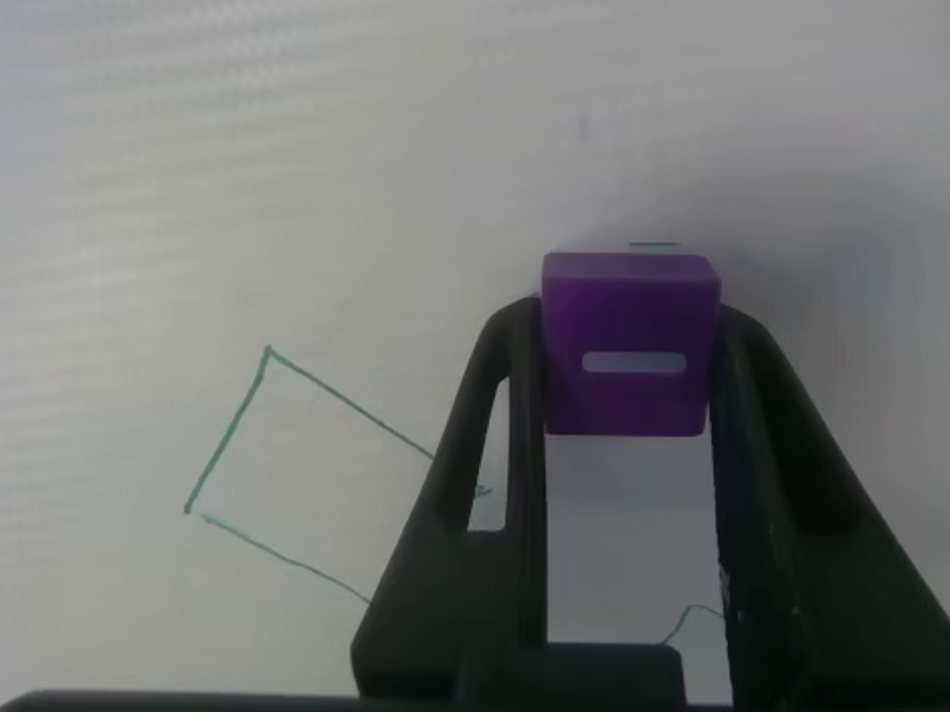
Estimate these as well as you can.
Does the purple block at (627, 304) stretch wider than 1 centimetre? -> Yep
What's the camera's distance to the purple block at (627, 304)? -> 4.2 inches
